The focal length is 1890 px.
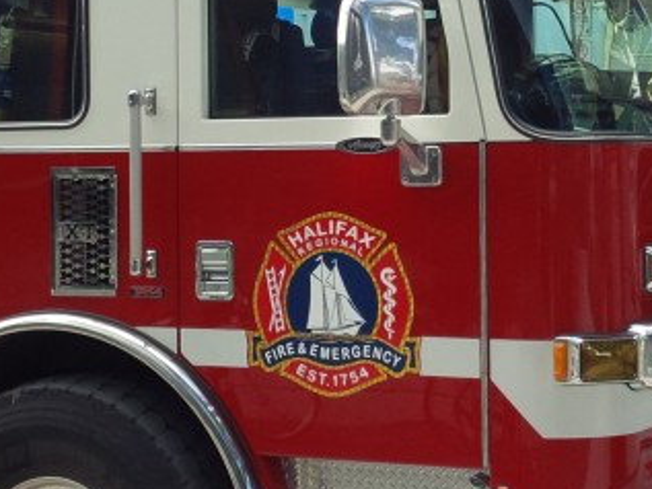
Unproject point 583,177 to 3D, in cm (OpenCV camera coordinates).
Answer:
(65, -17, 472)

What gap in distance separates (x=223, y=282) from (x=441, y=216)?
68 cm

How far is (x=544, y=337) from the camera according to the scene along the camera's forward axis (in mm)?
4724

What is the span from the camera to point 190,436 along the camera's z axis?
5.26m

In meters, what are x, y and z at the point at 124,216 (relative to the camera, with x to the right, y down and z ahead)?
(-0.56, -0.08, 5.30)

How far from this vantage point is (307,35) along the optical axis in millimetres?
5101

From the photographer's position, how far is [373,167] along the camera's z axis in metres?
4.95

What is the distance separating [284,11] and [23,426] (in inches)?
53.7

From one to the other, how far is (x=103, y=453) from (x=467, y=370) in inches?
41.9

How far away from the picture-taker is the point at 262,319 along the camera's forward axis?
512 cm

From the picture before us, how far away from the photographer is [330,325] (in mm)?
5032

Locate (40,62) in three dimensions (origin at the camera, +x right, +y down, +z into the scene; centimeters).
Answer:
(-82, -53, 547)

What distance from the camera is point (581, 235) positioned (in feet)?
15.5

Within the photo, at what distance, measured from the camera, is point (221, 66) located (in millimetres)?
5217

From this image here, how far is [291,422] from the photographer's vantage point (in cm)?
507

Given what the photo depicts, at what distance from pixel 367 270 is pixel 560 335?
0.57 m

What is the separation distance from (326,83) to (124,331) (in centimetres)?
89

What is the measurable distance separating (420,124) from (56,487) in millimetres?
1482
